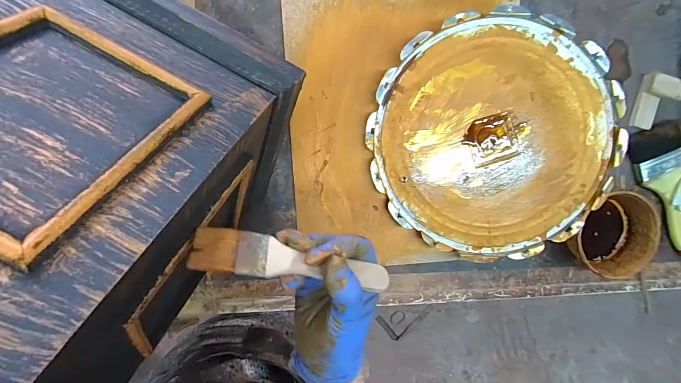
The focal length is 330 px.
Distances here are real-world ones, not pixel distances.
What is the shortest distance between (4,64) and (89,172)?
0.297 feet

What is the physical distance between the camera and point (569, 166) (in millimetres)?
413

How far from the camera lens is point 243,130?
232 millimetres

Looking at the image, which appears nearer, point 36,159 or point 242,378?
point 36,159

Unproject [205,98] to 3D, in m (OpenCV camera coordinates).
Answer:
(-0.093, -0.064, 0.227)

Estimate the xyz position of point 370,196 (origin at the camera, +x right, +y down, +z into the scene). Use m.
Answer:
(0.041, 0.007, 0.443)

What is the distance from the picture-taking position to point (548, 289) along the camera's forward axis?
47.2 centimetres

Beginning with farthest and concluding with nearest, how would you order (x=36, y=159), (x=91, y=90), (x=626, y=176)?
1. (x=626, y=176)
2. (x=91, y=90)
3. (x=36, y=159)

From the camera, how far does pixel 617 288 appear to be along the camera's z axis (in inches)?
18.85

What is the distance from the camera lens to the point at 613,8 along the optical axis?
44.7 centimetres

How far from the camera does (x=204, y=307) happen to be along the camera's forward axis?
443 mm

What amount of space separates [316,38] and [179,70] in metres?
0.228

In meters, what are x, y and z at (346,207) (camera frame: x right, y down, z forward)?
(0.009, 0.022, 0.442)

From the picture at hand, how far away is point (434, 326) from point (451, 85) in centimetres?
104.2

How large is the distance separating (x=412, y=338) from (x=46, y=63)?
1261 mm

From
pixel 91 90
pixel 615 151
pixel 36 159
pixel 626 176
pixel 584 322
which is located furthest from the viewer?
pixel 584 322

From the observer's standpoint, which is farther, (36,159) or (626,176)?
(626,176)

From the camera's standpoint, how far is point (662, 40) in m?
0.457

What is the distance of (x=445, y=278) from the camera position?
0.461 meters

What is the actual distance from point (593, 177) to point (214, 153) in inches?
17.63

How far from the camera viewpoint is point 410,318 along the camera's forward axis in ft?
3.967

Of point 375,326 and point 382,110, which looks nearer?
point 382,110

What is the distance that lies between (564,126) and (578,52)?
0.089 metres
